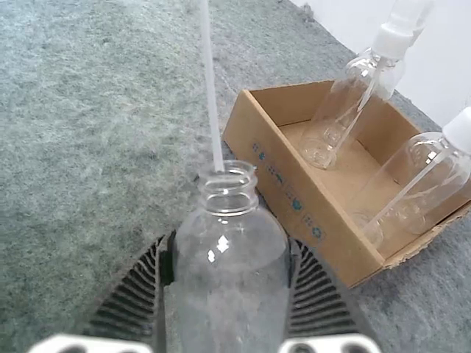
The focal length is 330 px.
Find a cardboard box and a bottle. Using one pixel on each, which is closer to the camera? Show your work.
Cardboard box: at (306, 196), depth ≈ 21.8 cm
Bottle: at (231, 254), depth ≈ 10.7 cm
Comparison: 10.7 < 21.8
Answer: bottle
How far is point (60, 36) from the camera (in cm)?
27.1
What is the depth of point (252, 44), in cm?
43.0
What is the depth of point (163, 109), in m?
0.260
